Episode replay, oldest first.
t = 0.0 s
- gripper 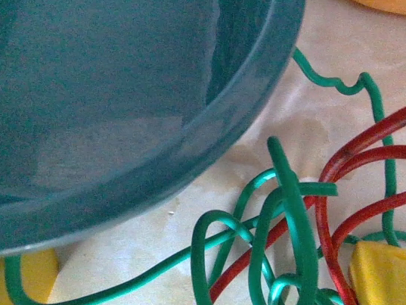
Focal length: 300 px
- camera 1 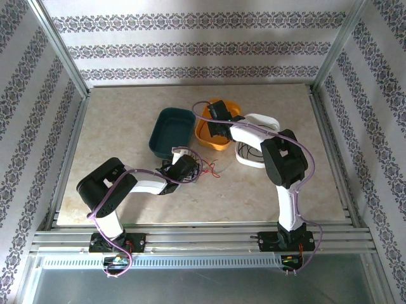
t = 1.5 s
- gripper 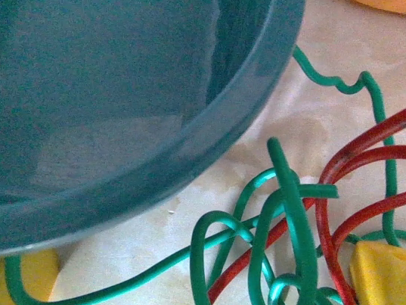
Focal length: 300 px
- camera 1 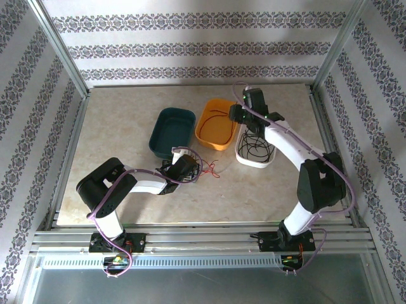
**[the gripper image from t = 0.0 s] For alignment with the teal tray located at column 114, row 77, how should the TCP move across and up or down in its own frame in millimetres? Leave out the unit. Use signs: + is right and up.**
(-35, 45)

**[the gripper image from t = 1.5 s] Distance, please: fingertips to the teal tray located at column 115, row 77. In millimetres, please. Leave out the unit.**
74

